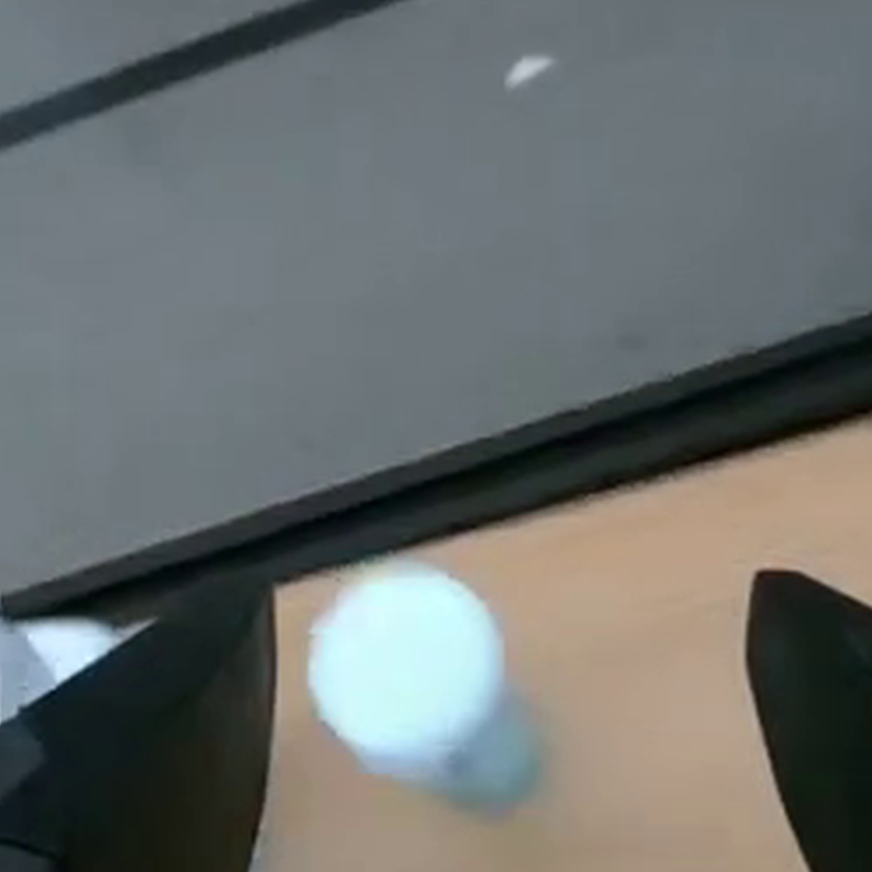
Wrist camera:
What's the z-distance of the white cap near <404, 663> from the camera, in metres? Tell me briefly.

Close to 0.150 m.

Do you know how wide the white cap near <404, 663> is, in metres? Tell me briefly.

Approximately 0.025 m.

